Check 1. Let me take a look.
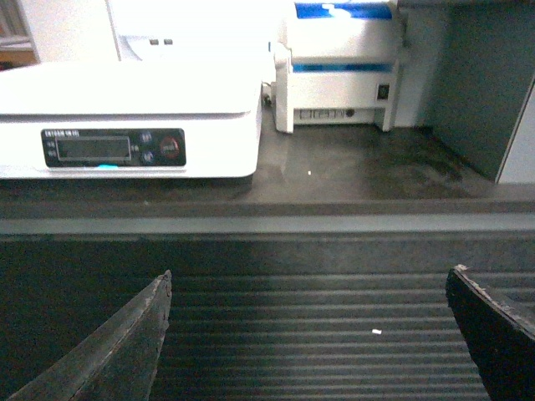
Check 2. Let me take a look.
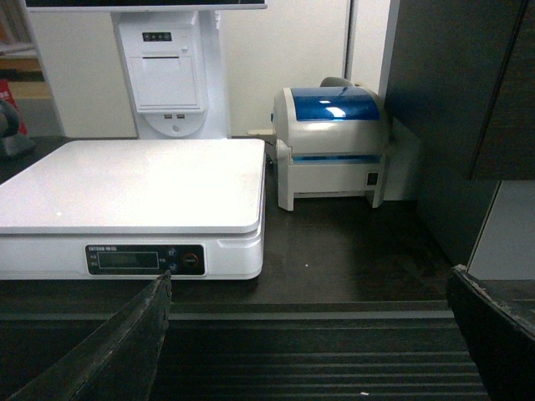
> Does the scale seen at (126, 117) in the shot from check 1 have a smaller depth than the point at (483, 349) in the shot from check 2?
Nope
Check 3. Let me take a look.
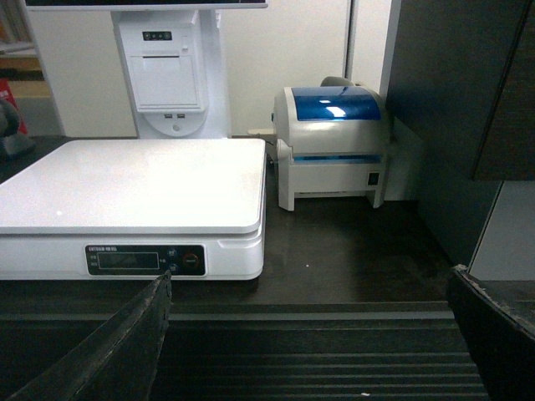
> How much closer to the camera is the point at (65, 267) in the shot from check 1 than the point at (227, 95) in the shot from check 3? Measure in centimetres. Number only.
32.1
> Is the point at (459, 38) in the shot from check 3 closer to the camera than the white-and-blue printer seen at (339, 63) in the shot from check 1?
Yep
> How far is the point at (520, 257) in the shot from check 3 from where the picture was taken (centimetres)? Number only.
38.9
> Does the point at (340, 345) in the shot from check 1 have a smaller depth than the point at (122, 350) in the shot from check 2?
Nope
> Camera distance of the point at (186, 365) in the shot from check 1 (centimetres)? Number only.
42.3
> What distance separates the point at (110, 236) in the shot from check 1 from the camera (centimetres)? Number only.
33.2
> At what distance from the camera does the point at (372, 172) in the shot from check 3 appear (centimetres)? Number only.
52.6
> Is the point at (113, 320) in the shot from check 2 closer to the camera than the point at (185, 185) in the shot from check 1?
Yep
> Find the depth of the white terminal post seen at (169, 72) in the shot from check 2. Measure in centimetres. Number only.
57.8
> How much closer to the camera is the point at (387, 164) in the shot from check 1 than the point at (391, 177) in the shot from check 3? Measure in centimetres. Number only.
15.0
